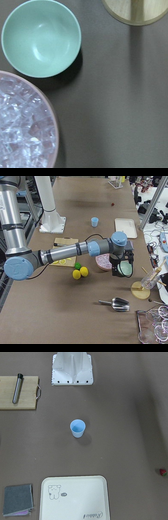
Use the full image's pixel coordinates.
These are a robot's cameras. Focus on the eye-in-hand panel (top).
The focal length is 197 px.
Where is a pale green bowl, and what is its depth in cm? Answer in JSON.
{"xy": [41, 38], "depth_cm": 38.5}
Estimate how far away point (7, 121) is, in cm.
32.5
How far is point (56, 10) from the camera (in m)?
0.353
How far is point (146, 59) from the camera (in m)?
0.382
